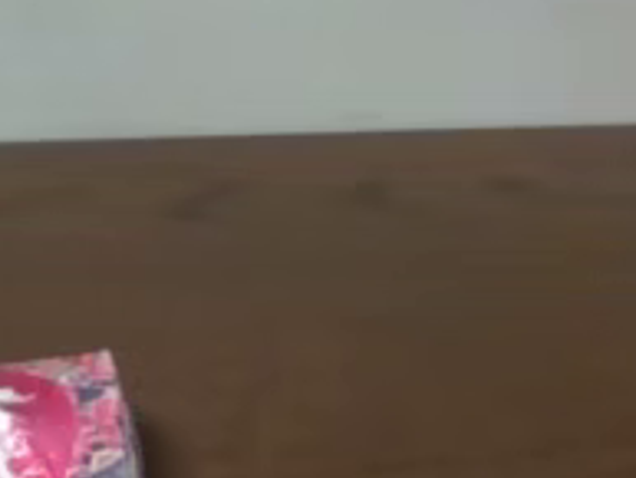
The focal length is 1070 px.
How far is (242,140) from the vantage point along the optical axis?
0.61 meters

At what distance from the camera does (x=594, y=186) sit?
1.876 feet

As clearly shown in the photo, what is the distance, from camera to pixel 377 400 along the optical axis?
0.40m

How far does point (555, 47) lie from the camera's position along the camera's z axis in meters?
0.61

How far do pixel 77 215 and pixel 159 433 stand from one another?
0.18 metres

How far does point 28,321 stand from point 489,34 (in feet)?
1.00

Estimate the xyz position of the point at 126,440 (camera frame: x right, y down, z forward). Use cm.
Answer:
(-5.3, 5.6, 29.0)

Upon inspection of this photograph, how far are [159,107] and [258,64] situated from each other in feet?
0.20

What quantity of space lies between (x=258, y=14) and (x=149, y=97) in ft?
0.24

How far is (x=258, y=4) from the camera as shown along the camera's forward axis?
1.894ft

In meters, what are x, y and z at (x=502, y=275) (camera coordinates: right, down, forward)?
(0.078, 0.017, 0.490)

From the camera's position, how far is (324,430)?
0.39 metres

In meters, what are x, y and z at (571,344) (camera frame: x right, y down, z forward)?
(0.097, 0.042, 0.442)

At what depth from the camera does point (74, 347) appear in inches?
16.64

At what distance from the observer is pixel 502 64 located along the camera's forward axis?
0.61 m

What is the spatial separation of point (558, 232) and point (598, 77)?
0.452 feet

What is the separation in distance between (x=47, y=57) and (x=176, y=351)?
0.743ft

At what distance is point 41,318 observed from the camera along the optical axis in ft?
1.44
